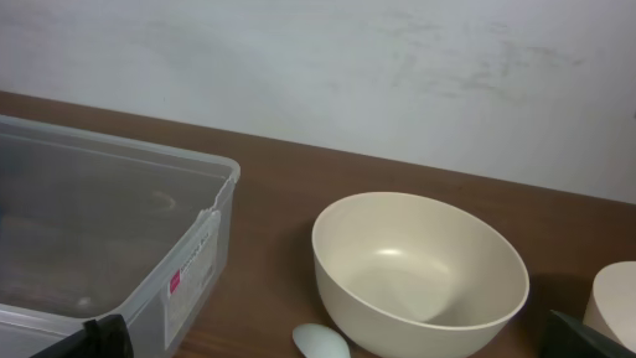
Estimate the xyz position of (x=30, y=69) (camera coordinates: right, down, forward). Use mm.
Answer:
(-474, -180, 670)

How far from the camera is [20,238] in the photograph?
1.195ft

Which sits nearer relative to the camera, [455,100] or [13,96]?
[455,100]

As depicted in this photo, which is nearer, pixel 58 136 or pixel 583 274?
pixel 58 136

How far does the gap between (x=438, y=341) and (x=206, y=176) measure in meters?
0.216

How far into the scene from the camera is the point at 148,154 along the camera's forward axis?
1.110 feet

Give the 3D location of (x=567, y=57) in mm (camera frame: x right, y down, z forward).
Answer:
(333, -162, 531)

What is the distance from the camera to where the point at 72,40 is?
63.5 cm

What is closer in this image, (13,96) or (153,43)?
(153,43)

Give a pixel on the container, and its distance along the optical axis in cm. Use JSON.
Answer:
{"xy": [119, 217], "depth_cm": 37.5}

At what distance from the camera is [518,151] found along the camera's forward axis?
1.957 ft

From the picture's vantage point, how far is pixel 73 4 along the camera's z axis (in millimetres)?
610

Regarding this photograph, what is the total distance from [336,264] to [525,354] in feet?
0.553

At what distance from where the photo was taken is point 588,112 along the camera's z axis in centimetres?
55.6

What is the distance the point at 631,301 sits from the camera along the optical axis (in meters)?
0.331

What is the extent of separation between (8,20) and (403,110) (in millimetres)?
631

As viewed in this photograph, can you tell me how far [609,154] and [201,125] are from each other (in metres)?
0.624

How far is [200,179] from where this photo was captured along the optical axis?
1.108ft
